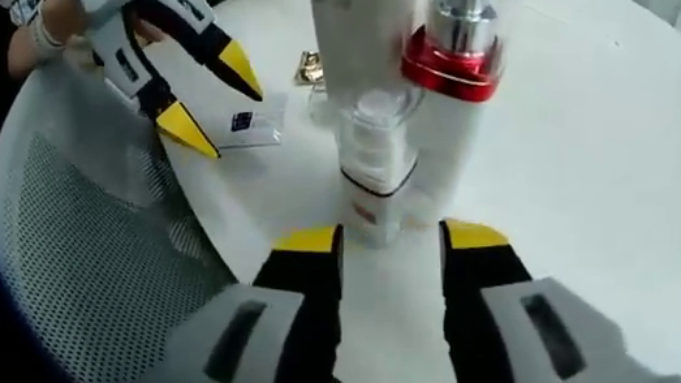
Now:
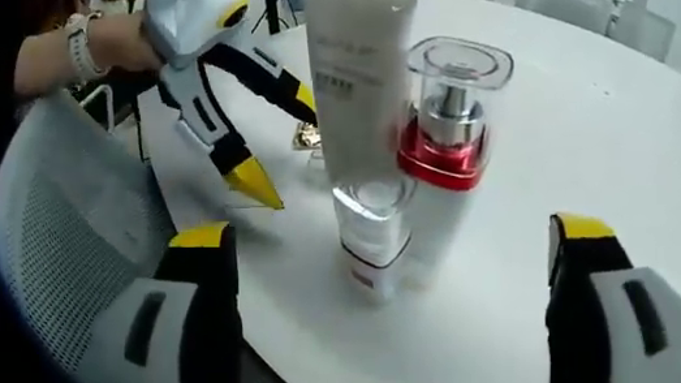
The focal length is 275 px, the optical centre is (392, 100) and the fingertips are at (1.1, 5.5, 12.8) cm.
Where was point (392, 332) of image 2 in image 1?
[395, 280]
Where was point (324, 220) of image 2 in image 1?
[324, 155]
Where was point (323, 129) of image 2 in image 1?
[323, 47]
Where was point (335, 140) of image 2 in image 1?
[335, 54]
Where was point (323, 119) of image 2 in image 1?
[322, 33]
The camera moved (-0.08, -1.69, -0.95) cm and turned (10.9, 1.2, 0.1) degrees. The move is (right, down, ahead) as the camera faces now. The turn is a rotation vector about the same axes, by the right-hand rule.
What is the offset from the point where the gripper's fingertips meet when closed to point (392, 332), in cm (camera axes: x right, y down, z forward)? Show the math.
Match in image 1: (395, 280)
Lens distortion: too large to triangulate
Depth: about 13.3 cm
Right of the camera: about 0.0 cm
Down from the camera: about 15.3 cm
From the fingertips = (right, down, depth) - fingertips = (0.0, 15.3, 13.3) - (1.1, 5.5, 12.8) = (-1.1, 9.8, 0.5) cm
Would the fingertips close on that exact spot? no
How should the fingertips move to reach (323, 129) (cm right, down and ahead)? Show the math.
Match in image 1: (323, 47)
Lens distortion: too large to triangulate
Depth: about 13.9 cm
Right of the camera = (x - centre x) * depth / focal length = (323 - 392) * 13.9 / 275 = -3.5 cm
Down from the camera = (y - centre y) * depth / focal length = (129 - 100) * 13.9 / 275 = 1.5 cm
From the fingertips = (right, down, depth) - fingertips = (-3.5, 1.5, 13.9) - (1.1, 5.5, 12.8) = (-4.6, -4.0, 1.1) cm
Would the fingertips close on that exact spot? no
